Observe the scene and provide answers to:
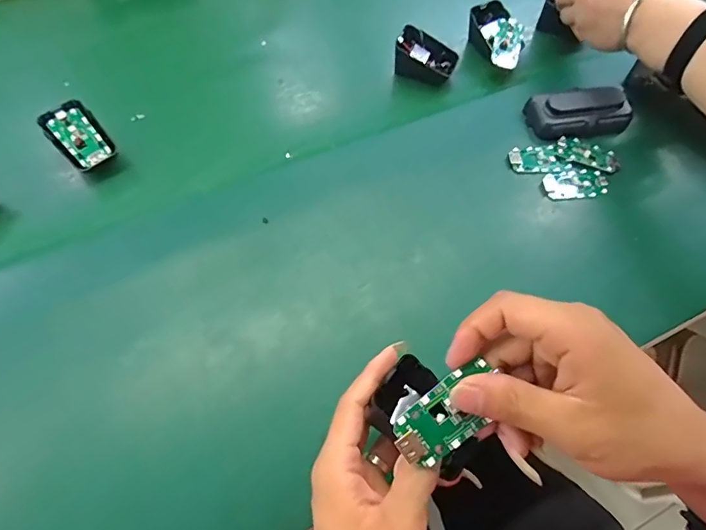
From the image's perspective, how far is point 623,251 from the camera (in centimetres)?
43.4

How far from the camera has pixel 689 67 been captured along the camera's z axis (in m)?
0.397

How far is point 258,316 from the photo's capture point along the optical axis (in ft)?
1.304

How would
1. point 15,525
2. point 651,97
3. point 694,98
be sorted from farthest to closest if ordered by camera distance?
1. point 651,97
2. point 694,98
3. point 15,525

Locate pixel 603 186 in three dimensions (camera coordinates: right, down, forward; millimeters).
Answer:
(249, -78, 450)

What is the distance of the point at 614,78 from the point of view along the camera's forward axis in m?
0.517

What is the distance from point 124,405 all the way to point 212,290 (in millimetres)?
110

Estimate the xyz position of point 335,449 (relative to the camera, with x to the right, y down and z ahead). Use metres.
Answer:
(-0.009, 0.099, 0.252)

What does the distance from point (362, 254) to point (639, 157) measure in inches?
12.12

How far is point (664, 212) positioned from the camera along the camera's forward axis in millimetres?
444

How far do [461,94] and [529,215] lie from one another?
0.176 m

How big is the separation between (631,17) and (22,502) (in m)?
0.650

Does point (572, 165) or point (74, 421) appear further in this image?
point (572, 165)

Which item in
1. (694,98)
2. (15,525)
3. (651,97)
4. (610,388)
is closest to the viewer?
(610,388)

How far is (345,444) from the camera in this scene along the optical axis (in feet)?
0.835

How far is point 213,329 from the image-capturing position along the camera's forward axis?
396 millimetres

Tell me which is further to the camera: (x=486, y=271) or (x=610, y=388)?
(x=486, y=271)

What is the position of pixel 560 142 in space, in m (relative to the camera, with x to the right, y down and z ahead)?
(0.214, -0.126, 0.470)

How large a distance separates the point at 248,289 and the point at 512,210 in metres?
0.256

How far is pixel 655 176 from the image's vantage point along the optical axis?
46.3 cm

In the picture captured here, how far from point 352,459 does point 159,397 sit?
196 millimetres

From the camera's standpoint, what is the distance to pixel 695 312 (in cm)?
40.7

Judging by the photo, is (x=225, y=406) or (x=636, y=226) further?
(x=636, y=226)
